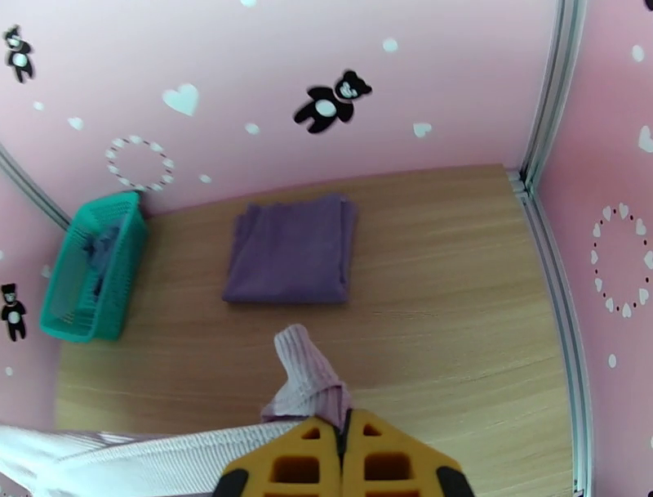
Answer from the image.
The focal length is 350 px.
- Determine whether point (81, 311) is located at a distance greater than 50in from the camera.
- No.
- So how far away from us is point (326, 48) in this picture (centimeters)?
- Along the camera's viewing axis, point (326, 48) is 44.1cm out.
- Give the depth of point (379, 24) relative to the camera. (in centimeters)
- In camera coordinates, point (379, 24) has a depth of 40.4cm.
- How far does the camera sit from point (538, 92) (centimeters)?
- Seen from the camera, point (538, 92) lies at a depth of 47.6cm.
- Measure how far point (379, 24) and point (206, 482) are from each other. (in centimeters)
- The actual distance between point (379, 24) and point (206, 482) is close to 53.0cm.
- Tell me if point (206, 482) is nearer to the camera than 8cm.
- No.
